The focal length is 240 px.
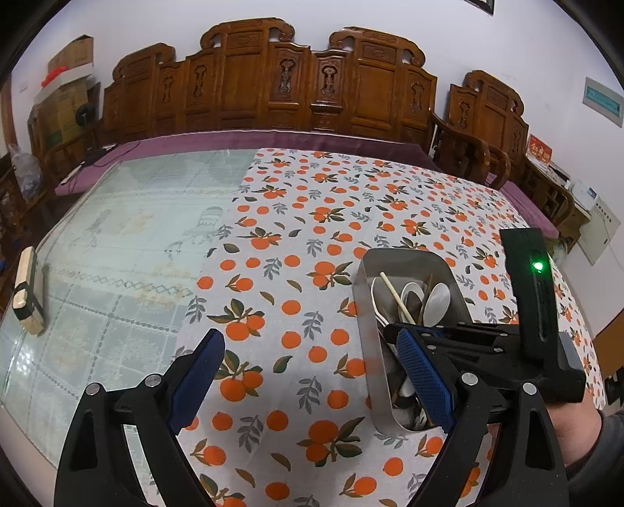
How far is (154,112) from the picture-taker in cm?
99.0

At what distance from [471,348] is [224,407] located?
218 mm

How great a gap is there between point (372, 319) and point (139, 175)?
0.670 m

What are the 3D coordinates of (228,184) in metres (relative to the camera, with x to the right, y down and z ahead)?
(-0.175, -0.170, 0.464)

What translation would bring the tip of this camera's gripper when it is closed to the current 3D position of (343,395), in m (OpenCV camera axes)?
(0.032, 0.096, 0.084)

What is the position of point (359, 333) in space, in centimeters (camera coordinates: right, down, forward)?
(5.5, 7.8, 26.5)

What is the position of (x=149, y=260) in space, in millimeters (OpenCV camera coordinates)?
(-254, -7, 313)

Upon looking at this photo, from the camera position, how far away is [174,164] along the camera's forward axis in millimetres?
535

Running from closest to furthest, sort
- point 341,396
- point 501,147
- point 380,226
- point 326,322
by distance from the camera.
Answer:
point 341,396
point 326,322
point 380,226
point 501,147

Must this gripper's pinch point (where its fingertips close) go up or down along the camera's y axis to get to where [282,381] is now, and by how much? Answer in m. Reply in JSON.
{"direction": "down", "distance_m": 0.082}

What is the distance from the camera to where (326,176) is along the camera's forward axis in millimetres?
513

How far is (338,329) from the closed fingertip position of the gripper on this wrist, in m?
0.144

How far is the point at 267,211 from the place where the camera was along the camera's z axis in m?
0.404

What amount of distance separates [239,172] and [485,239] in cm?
57.2

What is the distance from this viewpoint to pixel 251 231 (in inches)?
14.37

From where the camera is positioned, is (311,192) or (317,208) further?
(311,192)

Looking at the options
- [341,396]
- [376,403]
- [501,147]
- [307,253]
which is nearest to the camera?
[376,403]

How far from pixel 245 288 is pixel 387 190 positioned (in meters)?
0.382

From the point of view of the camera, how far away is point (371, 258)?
0.950 feet

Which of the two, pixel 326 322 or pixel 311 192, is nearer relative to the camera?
pixel 326 322

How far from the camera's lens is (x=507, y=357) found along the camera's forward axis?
0.093 meters

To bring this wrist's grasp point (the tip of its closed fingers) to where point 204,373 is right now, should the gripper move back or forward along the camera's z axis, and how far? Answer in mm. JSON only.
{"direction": "back", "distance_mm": 45}

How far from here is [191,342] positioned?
0.234m

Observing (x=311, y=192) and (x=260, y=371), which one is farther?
(x=311, y=192)

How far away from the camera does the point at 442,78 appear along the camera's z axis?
90.8cm

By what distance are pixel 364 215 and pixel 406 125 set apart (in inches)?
40.29

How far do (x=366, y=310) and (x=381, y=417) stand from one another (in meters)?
0.111
